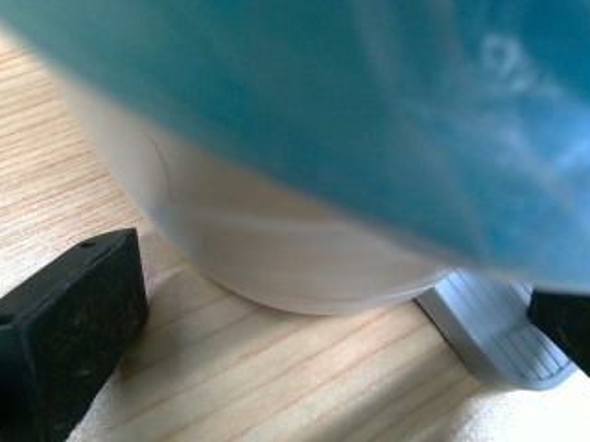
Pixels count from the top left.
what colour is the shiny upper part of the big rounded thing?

teal blue

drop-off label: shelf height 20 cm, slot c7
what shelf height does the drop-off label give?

20 cm

Find the distance between pixel x=288, y=280 and the camera. A rough figure will do. Say it as you would aloud.

eight centimetres

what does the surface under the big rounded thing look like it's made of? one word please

wood

Pixel x=19, y=76 and pixel x=349, y=328: which one is nearer to the camera?

pixel x=349, y=328

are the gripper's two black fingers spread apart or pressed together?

spread apart

Would you say the grey pedal at x=493, y=336 sits under 20 centimetres away from the camera? Write 1 for yes and 0 for no.

1

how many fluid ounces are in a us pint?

16 fluid ounces

